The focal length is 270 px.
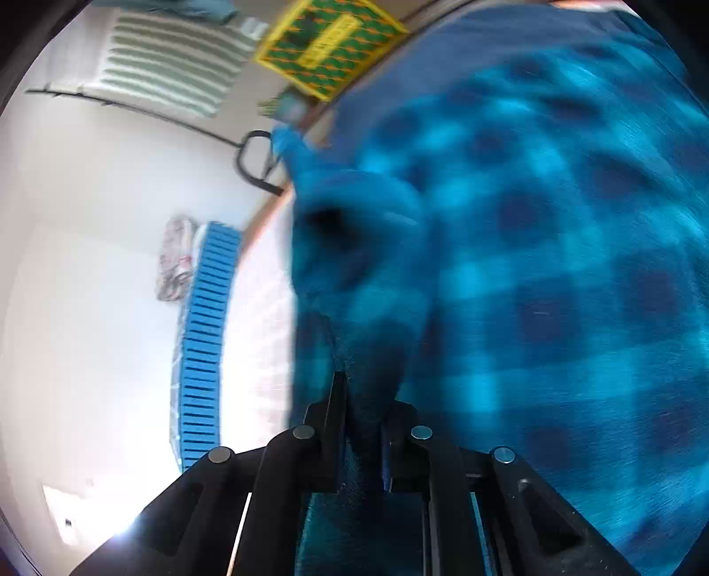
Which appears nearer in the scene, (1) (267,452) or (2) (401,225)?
(1) (267,452)

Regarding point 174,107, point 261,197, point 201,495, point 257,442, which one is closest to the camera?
point 201,495

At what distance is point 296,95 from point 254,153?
766 mm

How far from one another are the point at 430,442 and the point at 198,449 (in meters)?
1.831

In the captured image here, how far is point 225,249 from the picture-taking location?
1.817 metres

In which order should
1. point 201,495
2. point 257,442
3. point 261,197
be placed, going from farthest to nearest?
point 261,197, point 257,442, point 201,495

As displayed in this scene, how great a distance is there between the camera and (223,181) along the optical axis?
1468 mm

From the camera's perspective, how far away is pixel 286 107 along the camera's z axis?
0.694m

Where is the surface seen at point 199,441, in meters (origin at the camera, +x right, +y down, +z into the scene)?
(-0.997, 0.847, 1.343)

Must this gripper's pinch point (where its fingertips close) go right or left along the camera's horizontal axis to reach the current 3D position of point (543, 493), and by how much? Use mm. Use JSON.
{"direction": "right", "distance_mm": 45}

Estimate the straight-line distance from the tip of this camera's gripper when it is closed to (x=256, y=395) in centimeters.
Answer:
26.1

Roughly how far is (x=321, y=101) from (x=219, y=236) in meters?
1.472

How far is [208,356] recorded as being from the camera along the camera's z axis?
1.558 meters

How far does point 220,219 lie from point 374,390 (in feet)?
6.996

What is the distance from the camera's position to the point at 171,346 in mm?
2098

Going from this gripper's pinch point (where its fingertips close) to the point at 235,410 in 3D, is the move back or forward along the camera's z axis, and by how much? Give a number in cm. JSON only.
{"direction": "forward", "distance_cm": 28.8}

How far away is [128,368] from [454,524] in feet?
8.950

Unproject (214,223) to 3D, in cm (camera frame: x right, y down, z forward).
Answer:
(-108.4, -62.7, 178.9)

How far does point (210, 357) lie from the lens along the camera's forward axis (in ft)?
5.148

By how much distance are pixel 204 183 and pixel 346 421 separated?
1893 millimetres

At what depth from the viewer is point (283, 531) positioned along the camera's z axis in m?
0.039

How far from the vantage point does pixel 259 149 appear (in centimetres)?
126.6

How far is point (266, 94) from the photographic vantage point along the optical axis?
86.4 centimetres

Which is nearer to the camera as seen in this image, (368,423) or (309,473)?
(309,473)

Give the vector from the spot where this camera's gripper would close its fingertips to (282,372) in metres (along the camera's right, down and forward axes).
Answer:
(-0.082, 0.034, 0.147)

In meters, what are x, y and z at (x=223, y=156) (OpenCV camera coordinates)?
(-0.788, -0.884, 1.276)

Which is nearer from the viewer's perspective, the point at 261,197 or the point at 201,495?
the point at 201,495
